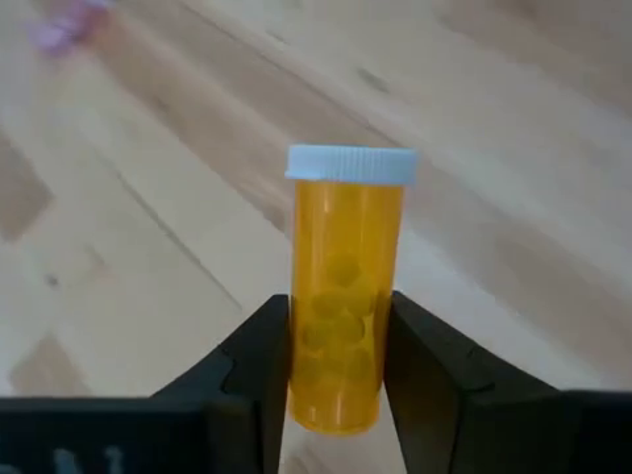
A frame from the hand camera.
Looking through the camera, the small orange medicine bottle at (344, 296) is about 3.4 inches away.
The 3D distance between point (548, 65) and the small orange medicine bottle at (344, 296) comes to 8.4 inches.
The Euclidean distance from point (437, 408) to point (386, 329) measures 1.0 inches.
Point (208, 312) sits 9.1 inches from the camera.
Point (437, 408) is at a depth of 2.8 inches.
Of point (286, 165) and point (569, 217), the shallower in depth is point (569, 217).
